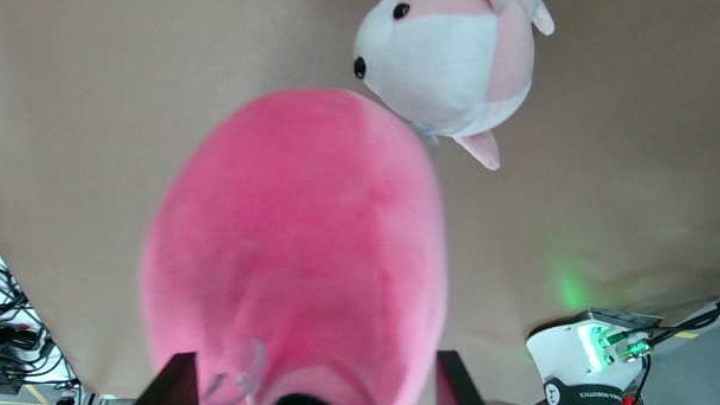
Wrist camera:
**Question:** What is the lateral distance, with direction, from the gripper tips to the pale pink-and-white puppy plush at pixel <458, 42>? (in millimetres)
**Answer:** Right: 71 mm.

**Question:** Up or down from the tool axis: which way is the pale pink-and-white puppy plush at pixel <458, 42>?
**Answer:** Up.

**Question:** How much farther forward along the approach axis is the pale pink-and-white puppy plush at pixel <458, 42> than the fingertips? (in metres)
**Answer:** About 0.10 m.

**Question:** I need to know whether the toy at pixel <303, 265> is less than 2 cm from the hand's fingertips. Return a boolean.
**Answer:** False

